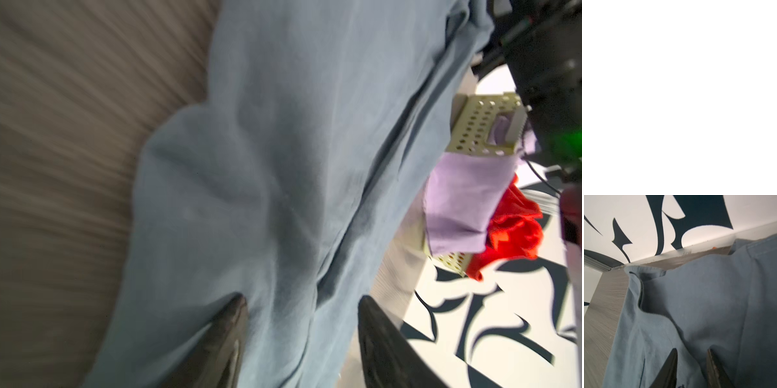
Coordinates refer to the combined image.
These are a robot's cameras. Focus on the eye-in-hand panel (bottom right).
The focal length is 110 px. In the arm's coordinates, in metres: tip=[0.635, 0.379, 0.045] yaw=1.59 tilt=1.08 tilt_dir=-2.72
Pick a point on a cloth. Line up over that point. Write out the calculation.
Cloth: pixel (711, 303)
Where the gripper would land: (698, 354)
Offset right in the image ~ 0.020 m
Offset up in the image ~ 0.042 m
Image right, in the arm's axes = (cos(yaw), sin(yaw)) = (cos(1.59), sin(1.59)) = (-0.019, 1.000)
Image up, in the arm's axes = (-sin(yaw), cos(yaw)) = (-1.000, -0.019)
Move = offset right * image right + offset up * image up = 0.020 * (-0.019, 1.000) + 0.042 * (-1.000, -0.019) = (-0.042, 0.019) m
New position = tip + move = (0.635, 0.379) + (-0.042, 0.019) = (0.593, 0.398) m
Distance to move = sqrt((-0.042)**2 + 0.019**2) = 0.046 m
Lined up before moving (within 0.02 m)? 0.046 >= 0.02, so no
